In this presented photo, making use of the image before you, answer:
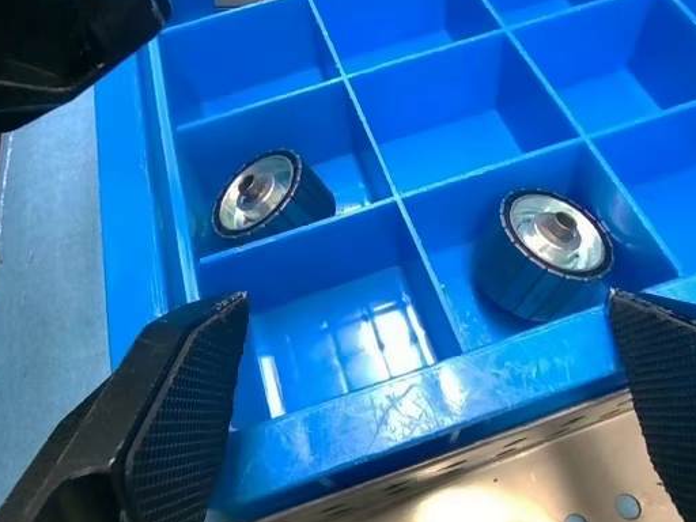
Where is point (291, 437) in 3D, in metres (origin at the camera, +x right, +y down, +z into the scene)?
(-0.010, 0.032, 0.098)

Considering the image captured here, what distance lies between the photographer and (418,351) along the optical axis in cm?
16.3

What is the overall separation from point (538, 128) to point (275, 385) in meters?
0.117

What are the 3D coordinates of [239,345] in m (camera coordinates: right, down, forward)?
(-0.019, 0.015, 0.096)

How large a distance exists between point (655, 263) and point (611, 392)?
0.042 meters

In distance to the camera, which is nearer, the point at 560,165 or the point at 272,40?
the point at 560,165

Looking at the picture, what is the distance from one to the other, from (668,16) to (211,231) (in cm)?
16.9

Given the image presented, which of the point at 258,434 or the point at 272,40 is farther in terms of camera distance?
the point at 272,40

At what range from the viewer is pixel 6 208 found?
22.0 centimetres

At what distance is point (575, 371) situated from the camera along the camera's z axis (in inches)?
3.95

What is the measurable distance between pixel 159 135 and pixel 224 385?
9.9cm

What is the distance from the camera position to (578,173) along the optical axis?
6.16 inches

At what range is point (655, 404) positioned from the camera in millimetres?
85

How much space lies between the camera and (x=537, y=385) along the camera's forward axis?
0.326 ft

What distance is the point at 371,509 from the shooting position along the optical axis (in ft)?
0.490

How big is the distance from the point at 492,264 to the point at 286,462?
8.4 cm

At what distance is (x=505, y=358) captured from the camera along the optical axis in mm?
102

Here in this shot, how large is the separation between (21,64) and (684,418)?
106mm

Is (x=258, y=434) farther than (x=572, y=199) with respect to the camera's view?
No

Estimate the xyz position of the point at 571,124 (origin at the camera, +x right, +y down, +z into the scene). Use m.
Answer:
(0.064, -0.039, 0.151)

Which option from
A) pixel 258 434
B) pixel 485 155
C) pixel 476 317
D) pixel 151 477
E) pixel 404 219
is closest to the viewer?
pixel 151 477

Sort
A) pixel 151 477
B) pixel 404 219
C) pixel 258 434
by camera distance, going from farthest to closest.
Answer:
pixel 404 219, pixel 258 434, pixel 151 477

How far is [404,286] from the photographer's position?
0.170 m
